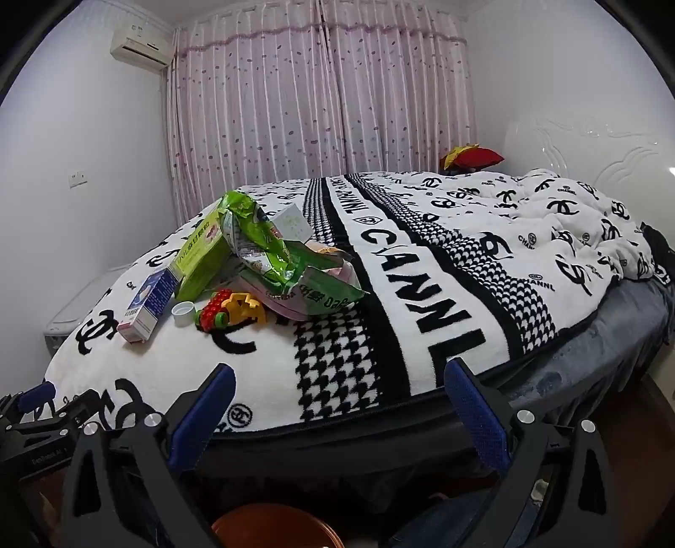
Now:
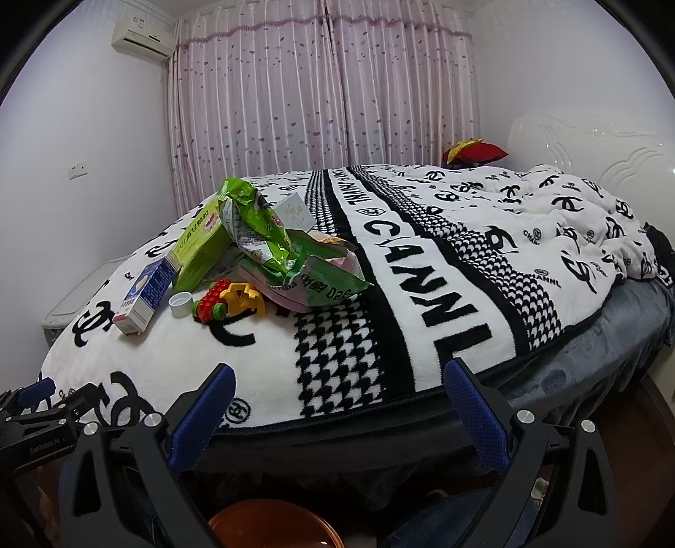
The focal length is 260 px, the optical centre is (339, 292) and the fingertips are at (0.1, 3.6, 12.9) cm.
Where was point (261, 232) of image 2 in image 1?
[260, 243]
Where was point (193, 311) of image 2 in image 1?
[195, 320]
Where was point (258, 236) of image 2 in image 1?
[257, 248]
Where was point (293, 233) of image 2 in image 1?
[292, 244]
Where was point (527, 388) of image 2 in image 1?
[522, 390]
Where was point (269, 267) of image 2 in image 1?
[268, 277]
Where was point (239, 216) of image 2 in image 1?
[239, 228]
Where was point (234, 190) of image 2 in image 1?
[234, 204]
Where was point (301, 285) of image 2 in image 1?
[300, 295]
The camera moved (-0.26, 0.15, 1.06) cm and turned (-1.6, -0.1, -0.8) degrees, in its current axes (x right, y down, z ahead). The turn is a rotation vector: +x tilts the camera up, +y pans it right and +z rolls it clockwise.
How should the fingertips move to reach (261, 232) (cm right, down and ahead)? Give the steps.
Same point in image 1: (260, 243)
Lens distortion: small
With the camera's turn undone = (260, 243) rotated by (1.6, 0.1, 0.8) degrees = (261, 234)
Parallax in y = 234 - 232 = 2 px, too small to triangulate
Depth by eye: about 25.4 cm
Right of the camera: about -8.1 cm
Down from the camera: about -6.3 cm
Offset = (right, down, depth) - fingertips = (-8.1, -6.3, 25.4) - (0.1, 3.6, 12.9) = (-8.2, -9.9, 12.5) cm
Between the fingers? no
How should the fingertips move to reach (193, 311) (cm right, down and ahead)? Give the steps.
Same point in image 1: (195, 320)
Lens distortion: too large to triangulate
Depth by eye: about 27.0 cm
Right of the camera: about -17.3 cm
Down from the camera: about 2.2 cm
Offset = (right, down, depth) - fingertips = (-17.3, 2.2, 27.0) - (0.1, 3.6, 12.9) = (-17.4, -1.4, 14.1) cm
Between the fingers? no
